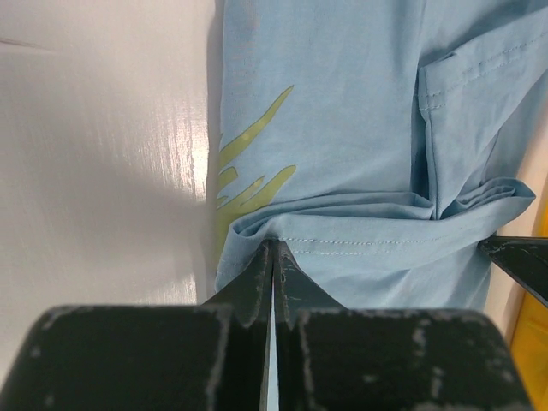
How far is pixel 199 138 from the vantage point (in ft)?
0.393

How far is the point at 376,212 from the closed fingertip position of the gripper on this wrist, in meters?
0.063

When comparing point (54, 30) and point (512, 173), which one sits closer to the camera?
point (54, 30)

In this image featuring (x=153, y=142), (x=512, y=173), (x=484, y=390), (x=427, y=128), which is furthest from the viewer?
(x=512, y=173)

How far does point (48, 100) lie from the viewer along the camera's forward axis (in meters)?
0.092

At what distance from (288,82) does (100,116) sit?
6.8 cm

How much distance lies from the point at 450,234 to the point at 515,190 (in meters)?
0.083

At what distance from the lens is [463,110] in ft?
0.593

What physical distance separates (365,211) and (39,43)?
145 mm

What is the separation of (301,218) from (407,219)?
0.071 m

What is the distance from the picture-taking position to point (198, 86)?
0.114 meters

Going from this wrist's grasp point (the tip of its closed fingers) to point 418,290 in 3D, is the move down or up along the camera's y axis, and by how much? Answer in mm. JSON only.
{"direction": "down", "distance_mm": 41}

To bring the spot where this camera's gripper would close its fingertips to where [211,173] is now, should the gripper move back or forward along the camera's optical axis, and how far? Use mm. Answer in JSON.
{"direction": "back", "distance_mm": 23}

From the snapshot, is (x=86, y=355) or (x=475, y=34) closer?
(x=86, y=355)

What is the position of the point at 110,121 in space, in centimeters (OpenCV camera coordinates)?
(-5.1, -2.6, 10.2)

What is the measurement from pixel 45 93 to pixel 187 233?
6.4 cm

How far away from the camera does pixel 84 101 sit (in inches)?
3.82

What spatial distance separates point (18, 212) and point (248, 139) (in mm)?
78

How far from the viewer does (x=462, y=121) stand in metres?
0.182

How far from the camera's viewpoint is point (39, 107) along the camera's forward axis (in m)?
0.092

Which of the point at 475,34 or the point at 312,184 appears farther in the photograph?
the point at 475,34

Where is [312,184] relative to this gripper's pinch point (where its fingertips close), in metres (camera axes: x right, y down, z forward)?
(0.020, -0.027, 0.000)

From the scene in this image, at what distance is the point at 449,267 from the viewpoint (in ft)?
0.789

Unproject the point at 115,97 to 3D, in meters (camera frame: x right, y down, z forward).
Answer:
(-0.049, -0.033, 0.101)

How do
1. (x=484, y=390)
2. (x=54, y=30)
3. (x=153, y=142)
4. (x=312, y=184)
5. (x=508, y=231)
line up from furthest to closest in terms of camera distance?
1. (x=508, y=231)
2. (x=312, y=184)
3. (x=153, y=142)
4. (x=54, y=30)
5. (x=484, y=390)

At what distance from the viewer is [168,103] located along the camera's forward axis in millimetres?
110

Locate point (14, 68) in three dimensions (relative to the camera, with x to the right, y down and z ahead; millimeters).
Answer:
(-68, -36, 86)
